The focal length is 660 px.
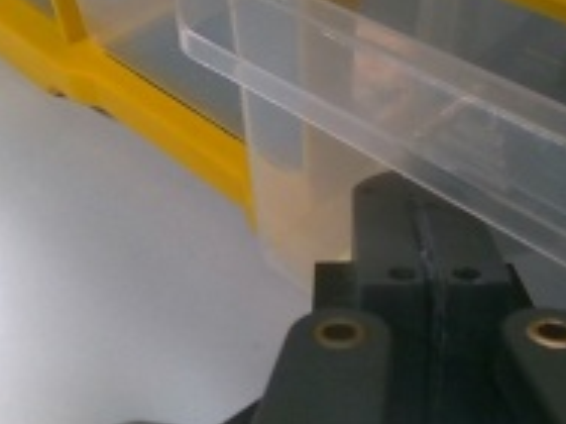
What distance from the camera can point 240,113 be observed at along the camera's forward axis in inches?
7.71

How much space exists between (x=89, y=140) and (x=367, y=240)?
0.587ft

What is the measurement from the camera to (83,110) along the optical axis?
10.13 inches

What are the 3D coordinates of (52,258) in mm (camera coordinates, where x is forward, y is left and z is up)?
(208, 69, -14)

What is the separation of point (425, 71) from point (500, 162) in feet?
0.046

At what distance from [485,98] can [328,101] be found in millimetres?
25

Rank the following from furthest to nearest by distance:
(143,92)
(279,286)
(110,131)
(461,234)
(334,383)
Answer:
(110,131)
(143,92)
(279,286)
(461,234)
(334,383)

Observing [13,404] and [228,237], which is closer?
[13,404]

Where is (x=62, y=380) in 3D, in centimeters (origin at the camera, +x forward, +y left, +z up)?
(17.9, 5.7, -4.4)

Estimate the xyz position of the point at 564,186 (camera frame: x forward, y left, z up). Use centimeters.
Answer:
(7.1, -3.2, 0.3)

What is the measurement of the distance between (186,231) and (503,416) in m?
0.153

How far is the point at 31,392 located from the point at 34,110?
12.1 cm

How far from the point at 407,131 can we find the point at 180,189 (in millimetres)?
148

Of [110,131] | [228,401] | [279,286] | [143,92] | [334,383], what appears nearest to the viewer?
[334,383]

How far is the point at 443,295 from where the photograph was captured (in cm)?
7.6

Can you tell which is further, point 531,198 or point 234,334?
point 234,334

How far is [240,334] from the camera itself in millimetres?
184

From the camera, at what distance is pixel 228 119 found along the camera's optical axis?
0.201 meters

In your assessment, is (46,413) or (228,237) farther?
(228,237)

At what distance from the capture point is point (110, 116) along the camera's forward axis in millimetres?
253

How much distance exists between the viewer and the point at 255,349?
181 mm

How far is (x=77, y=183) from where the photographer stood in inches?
9.04

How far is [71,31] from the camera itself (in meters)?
0.239
